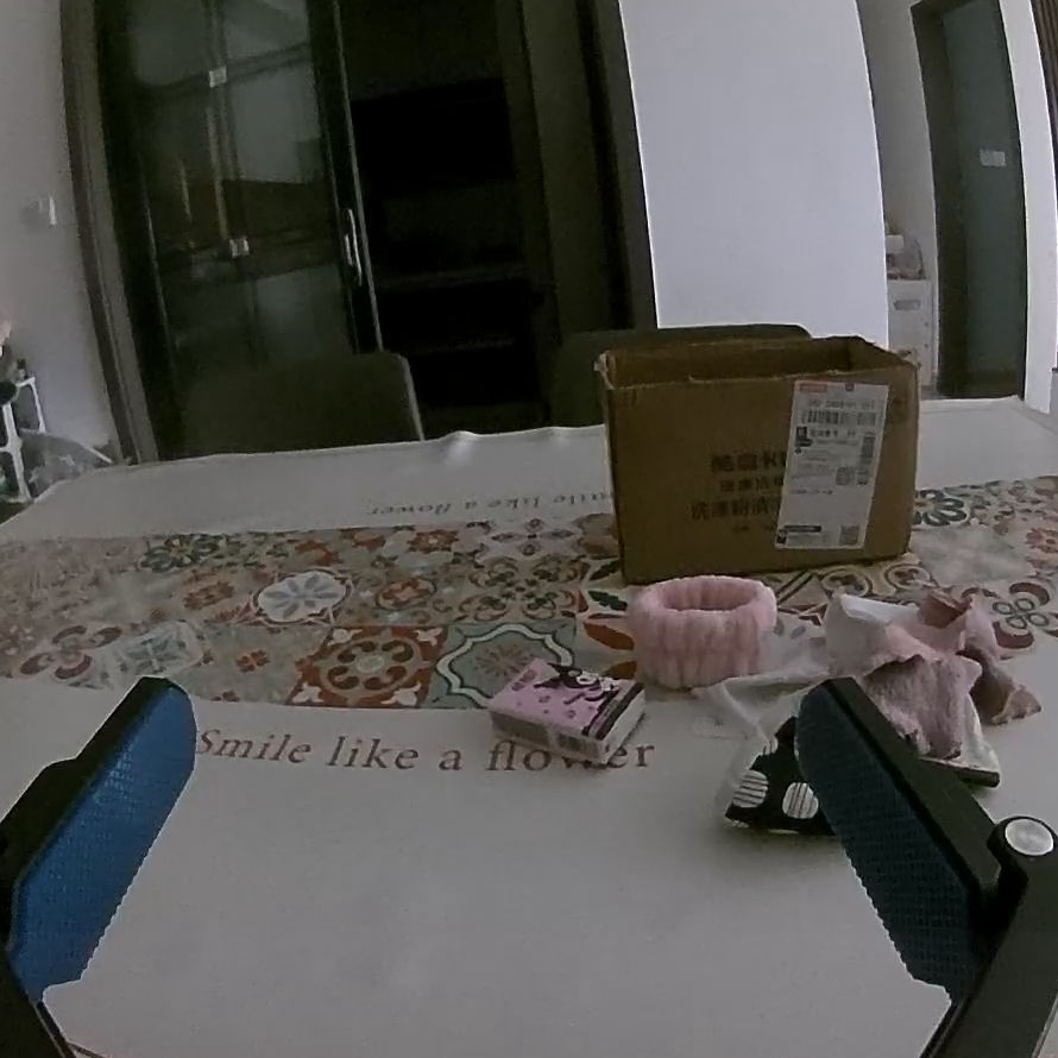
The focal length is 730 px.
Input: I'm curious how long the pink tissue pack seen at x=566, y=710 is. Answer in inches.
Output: 3.0 in
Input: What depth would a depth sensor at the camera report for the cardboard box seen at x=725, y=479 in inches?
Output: 19.7 in
